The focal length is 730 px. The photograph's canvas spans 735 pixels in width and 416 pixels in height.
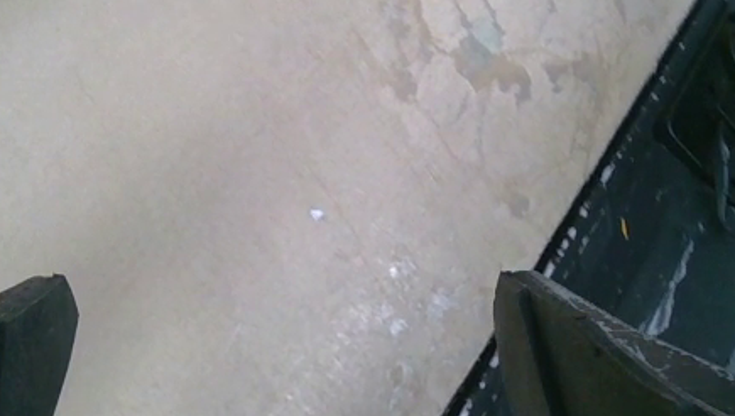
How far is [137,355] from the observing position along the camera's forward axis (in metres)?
0.262

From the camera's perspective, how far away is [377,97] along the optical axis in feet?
1.100

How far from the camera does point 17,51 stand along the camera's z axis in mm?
264

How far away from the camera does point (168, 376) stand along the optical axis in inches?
10.47

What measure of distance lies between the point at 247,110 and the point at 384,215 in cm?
7.6

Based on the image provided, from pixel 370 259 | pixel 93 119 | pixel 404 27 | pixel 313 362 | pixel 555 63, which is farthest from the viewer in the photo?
pixel 555 63

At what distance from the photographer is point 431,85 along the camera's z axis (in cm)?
35.1

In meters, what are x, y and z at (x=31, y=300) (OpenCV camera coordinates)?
(-0.059, 0.016, 0.123)

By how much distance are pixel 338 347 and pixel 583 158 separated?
17.3 cm

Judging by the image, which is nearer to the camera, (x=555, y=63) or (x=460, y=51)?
(x=460, y=51)

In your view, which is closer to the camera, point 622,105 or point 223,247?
point 223,247

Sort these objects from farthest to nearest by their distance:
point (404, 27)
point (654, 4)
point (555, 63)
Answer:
point (654, 4) > point (555, 63) > point (404, 27)

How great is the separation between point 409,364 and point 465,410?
1.24 inches

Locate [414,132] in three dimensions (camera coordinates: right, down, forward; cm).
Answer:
(2.1, -3.5, 34.0)

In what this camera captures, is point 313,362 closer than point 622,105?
Yes

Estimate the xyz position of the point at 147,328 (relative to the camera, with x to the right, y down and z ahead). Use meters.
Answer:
(-0.081, 0.044, 0.266)

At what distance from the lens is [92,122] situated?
27.2 cm

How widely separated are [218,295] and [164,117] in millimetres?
74

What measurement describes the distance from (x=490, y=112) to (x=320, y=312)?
13.7 cm

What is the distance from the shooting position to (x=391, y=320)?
31.3cm

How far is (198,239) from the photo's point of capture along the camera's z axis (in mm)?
282

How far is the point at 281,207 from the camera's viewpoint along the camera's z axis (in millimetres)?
301

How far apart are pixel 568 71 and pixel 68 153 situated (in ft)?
0.859
